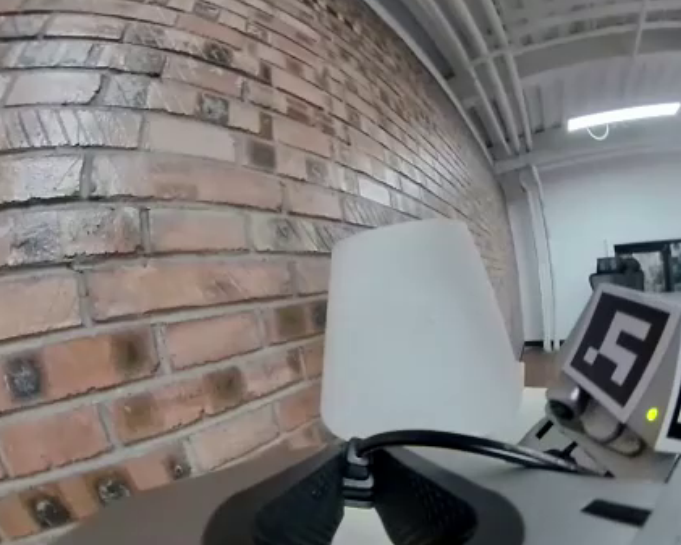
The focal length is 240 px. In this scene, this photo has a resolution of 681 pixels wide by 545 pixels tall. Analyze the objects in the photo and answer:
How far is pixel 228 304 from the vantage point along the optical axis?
268 millimetres

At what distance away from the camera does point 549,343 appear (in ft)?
8.212

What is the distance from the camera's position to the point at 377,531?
204 mm

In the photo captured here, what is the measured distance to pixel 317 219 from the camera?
0.395 metres

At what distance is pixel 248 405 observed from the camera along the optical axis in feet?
0.837

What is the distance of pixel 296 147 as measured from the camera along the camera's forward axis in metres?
0.389

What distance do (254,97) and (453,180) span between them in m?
0.964

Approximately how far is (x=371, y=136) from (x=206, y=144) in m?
0.410

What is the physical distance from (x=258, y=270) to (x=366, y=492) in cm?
27.1

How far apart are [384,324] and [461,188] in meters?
1.218

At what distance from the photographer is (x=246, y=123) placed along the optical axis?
0.327 metres

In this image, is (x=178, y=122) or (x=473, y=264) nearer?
(x=473, y=264)

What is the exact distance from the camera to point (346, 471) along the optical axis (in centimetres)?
8.5

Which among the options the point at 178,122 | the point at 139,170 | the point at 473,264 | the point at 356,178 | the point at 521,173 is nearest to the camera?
the point at 473,264

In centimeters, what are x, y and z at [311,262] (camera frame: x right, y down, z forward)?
(-4.4, -1.5, 37.1)

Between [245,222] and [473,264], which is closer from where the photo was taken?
[473,264]

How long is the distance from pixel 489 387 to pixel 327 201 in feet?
1.193

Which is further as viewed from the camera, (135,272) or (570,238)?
(570,238)

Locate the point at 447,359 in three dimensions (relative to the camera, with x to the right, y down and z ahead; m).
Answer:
(0.076, 0.060, 0.156)

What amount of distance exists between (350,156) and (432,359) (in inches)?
17.80

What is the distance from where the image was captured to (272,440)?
263 millimetres

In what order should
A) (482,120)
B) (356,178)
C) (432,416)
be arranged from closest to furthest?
(432,416)
(356,178)
(482,120)

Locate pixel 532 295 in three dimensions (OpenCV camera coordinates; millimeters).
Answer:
(2639, 218, 2837)
